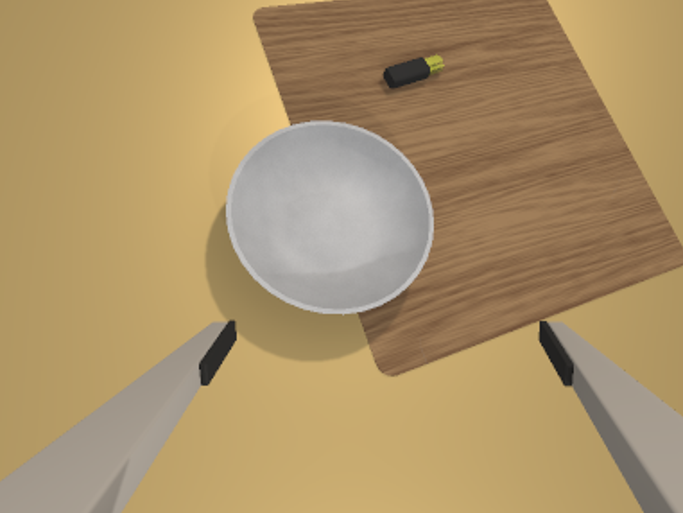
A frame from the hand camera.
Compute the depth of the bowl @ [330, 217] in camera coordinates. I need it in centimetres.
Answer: The depth is 36.1 centimetres.
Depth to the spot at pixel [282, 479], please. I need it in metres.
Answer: Approximately 0.310 metres.
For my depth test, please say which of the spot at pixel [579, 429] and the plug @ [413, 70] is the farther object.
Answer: The plug @ [413, 70] sits farther back.
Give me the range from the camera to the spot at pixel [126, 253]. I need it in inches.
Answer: Approximately 13.2 inches.
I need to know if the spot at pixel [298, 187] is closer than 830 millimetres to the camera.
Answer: yes
